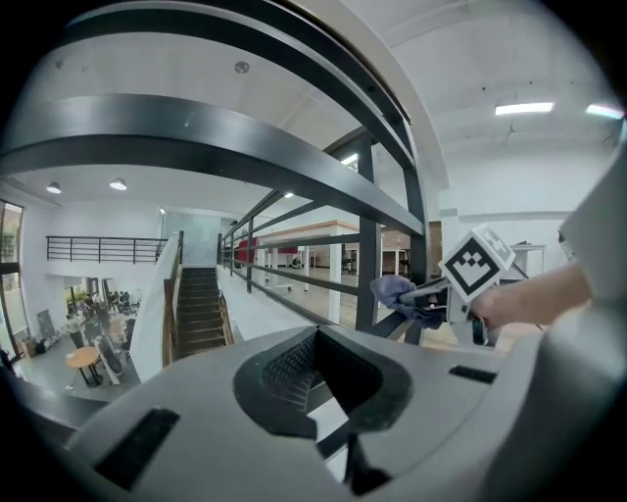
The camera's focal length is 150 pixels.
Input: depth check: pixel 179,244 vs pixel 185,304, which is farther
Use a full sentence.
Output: Of the two, pixel 179,244 and pixel 185,304, the farther is pixel 179,244.
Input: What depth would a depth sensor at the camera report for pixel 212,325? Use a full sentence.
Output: The camera sees pixel 212,325 at a depth of 3.25 m.
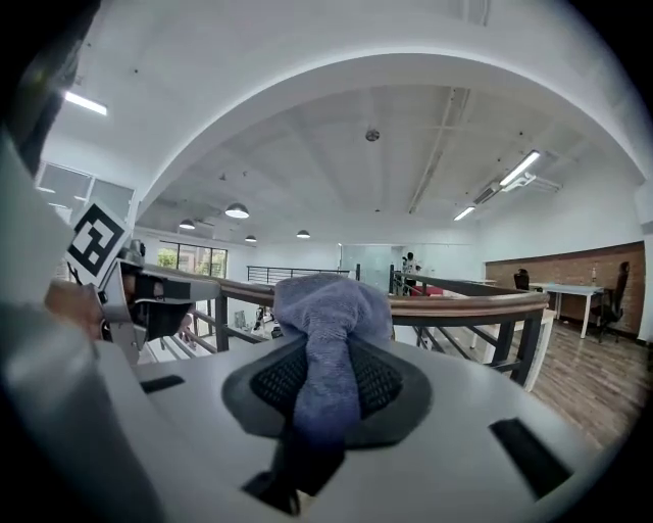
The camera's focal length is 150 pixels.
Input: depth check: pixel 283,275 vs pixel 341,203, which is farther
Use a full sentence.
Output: Of the two, pixel 283,275 and pixel 341,203, the farther is pixel 283,275.
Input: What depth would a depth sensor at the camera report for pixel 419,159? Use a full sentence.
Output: The camera sees pixel 419,159 at a depth of 2.97 m.
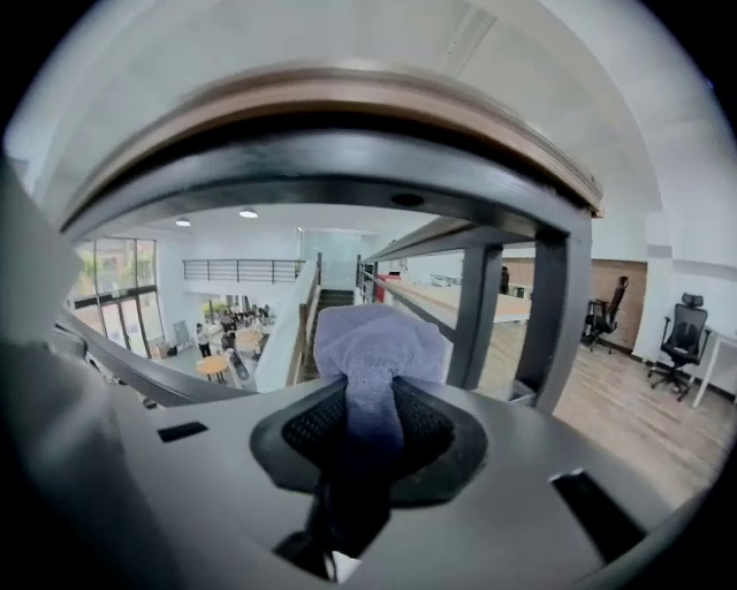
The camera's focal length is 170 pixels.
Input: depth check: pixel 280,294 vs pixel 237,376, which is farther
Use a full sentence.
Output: Of the two, pixel 280,294 and pixel 237,376, the farther is pixel 280,294.
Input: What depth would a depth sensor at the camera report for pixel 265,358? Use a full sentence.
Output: The camera sees pixel 265,358 at a depth of 2.39 m.
